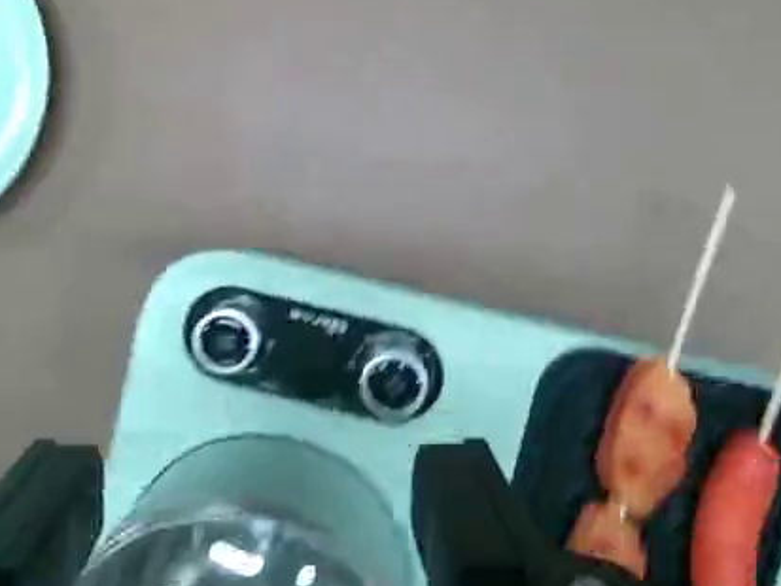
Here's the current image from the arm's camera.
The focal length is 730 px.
Prompt: Judging by the image, how wide do you think the knob @ 224,339 is? In m, please. Just the number.
Response: 0.035

Prompt: Say the depth of the knob @ 224,339. In m, please. Just the number.
Response: 0.366

